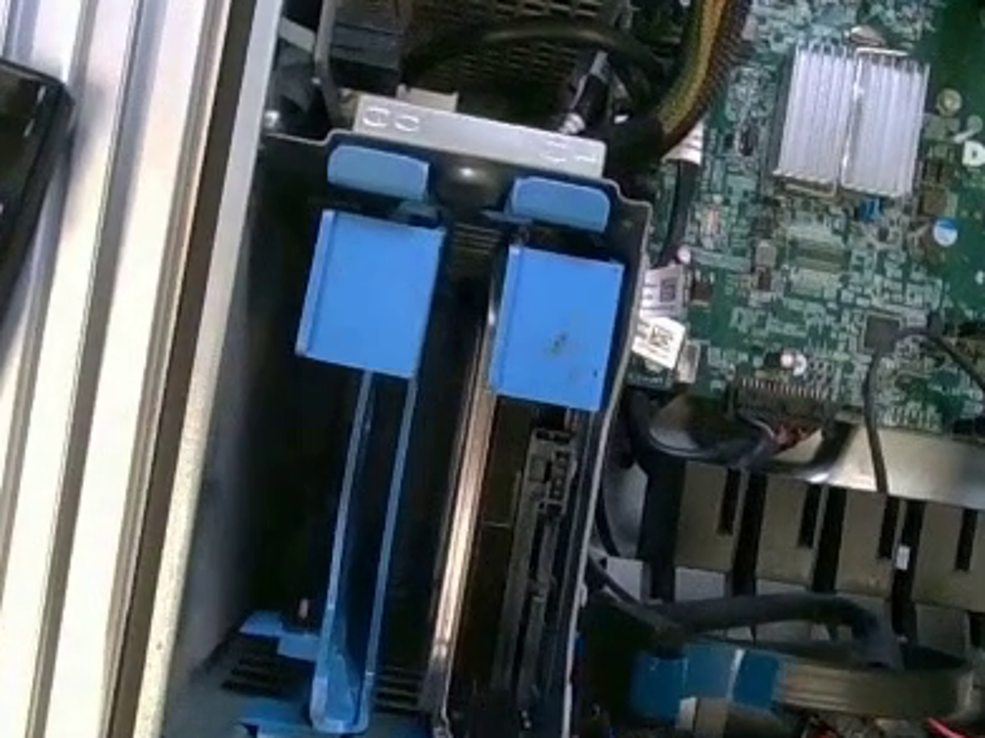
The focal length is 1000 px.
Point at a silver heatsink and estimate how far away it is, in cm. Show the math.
Location: (855, 104)
Edges: (844, 188), (862, 50)
Size in pixels = sqrt((862 - 844)**2 + (188 - 50)**2) = 139 px
Physical size ~ 4.5 cm
Distance from the camera = focal length * physical size / size in pixels = 1000 * 4.5 / 139 = 32.4 cm
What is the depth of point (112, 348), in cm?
32.8
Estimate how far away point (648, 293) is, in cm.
25.5
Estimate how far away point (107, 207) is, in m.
0.328
